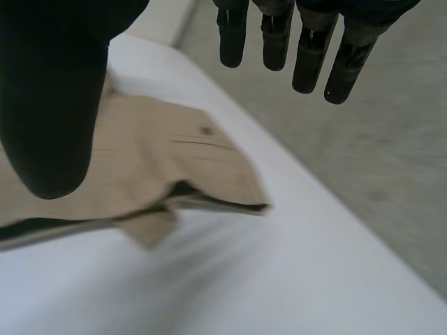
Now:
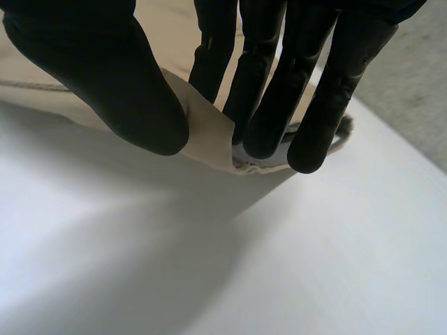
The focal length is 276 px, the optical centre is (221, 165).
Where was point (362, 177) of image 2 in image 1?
[327, 287]
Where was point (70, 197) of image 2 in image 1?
out of view
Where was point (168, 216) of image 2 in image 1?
out of view
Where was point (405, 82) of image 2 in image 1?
[367, 177]
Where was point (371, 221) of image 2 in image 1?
out of view
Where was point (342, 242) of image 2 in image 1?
out of view
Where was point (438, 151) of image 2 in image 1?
[400, 244]
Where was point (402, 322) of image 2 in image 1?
out of view
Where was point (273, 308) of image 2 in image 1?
out of view
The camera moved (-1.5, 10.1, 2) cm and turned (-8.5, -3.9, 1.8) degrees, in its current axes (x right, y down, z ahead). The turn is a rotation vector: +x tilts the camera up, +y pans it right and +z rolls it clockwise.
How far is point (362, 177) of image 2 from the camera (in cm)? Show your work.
Match in image 1: (327, 287)
Lens distortion: small
With the camera's turn undone = (327, 287) rotated by (8.5, 3.9, -1.8) degrees = (346, 240)
Shift in y = 240 − 177 = 63 px
Pixels from centre = 240 − 165 = 75 px
Depth = (focal length × move down − pixels from centre × move ahead) ÷ shift = (276 × 10.1 − 75 × 2) ÷ 63 = (2787.6 − 150) ÷ 63 = 2637.6 ÷ 63 = 41.9 cm
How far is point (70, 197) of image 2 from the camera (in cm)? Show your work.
Match in image 1: out of view, so can't triangulate
Depth ≈ 21.1 cm
